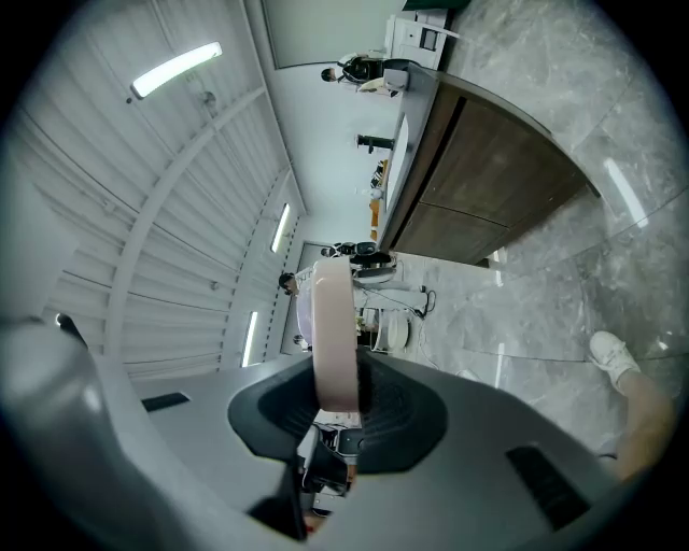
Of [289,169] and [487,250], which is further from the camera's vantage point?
[289,169]

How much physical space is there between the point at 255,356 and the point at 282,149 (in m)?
5.001

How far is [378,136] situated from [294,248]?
3839 mm

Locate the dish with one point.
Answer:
(334, 329)

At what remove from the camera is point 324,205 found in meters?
4.940

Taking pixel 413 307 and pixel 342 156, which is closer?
pixel 413 307

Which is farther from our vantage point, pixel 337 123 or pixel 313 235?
pixel 313 235

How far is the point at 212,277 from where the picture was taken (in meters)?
2.083

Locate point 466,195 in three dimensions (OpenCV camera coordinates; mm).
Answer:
(432, -273, 460)

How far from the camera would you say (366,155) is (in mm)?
3108

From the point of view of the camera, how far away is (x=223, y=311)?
238.1cm

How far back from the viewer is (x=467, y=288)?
1.060 meters

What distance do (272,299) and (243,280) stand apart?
1.707 m

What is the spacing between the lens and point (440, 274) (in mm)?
1504

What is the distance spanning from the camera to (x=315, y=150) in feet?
10.200

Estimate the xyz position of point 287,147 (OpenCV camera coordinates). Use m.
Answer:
(-1.291, -2.859, 3.067)

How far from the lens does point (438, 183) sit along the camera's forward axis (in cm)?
45.2

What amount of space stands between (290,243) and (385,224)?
4.780m
